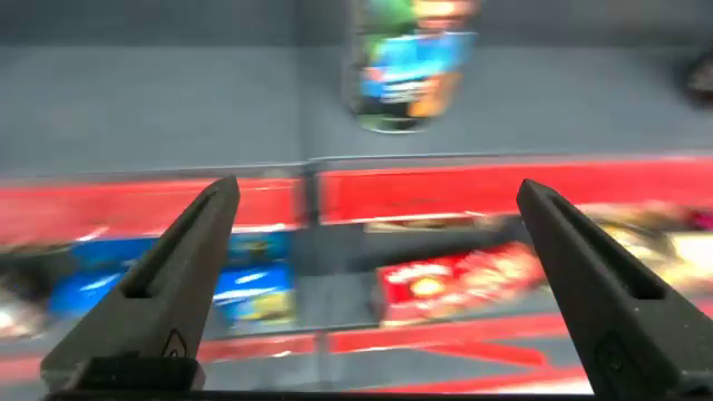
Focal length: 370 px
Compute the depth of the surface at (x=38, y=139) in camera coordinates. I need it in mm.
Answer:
The surface at (x=38, y=139) sits about 248 mm away.
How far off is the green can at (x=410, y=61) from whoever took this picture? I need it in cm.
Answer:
That's 23.4 cm.
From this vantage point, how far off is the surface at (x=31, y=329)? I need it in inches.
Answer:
It's 20.3 in away.
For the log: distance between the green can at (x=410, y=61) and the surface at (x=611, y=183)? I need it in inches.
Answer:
Close to 7.4 in.
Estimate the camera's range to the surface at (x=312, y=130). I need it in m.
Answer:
The surface at (x=312, y=130) sits about 0.272 m away.
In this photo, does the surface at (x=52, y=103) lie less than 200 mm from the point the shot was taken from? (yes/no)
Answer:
No
